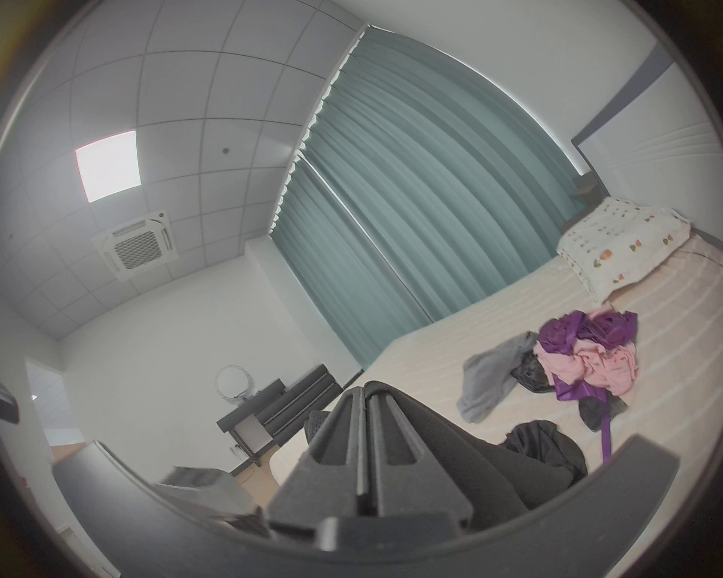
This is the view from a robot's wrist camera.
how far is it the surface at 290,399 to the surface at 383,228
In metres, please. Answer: 2.4 meters
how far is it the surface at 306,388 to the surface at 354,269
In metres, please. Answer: 1.8 meters
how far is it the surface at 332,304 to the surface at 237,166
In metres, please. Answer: 2.2 meters
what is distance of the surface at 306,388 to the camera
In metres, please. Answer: 2.5 meters
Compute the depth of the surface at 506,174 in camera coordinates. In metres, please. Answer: 1.0 meters
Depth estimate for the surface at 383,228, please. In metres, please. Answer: 1.8 meters
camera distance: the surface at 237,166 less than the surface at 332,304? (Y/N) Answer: Y
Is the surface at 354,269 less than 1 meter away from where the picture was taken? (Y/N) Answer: N
